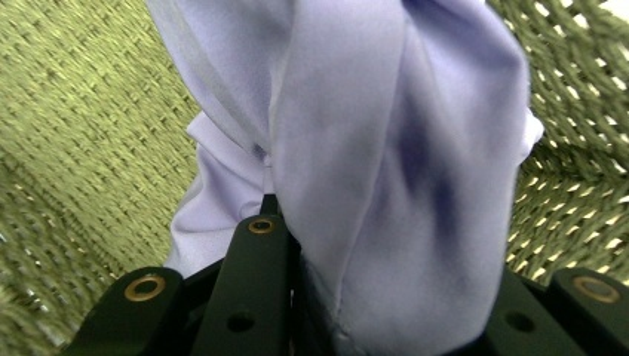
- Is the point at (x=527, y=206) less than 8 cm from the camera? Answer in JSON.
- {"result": false}
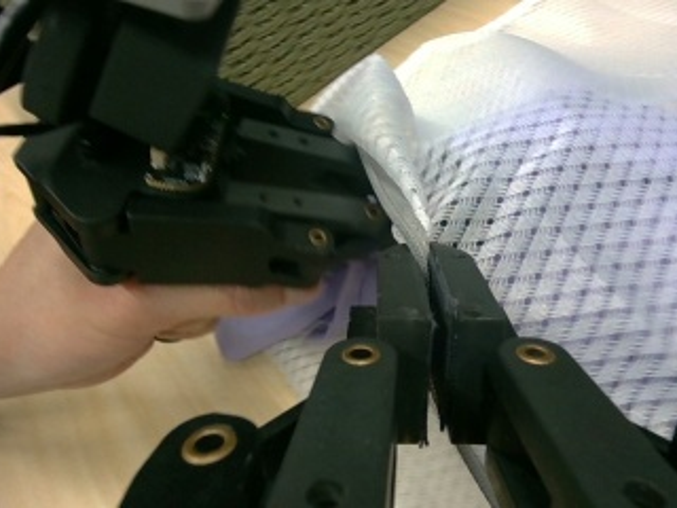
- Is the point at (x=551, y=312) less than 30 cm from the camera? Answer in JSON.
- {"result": true}
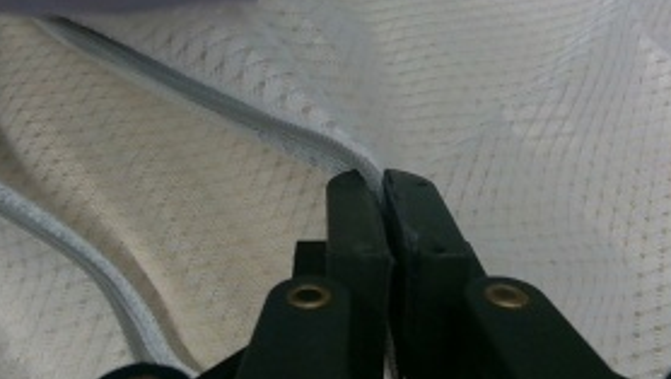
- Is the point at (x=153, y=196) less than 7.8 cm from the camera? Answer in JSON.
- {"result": false}
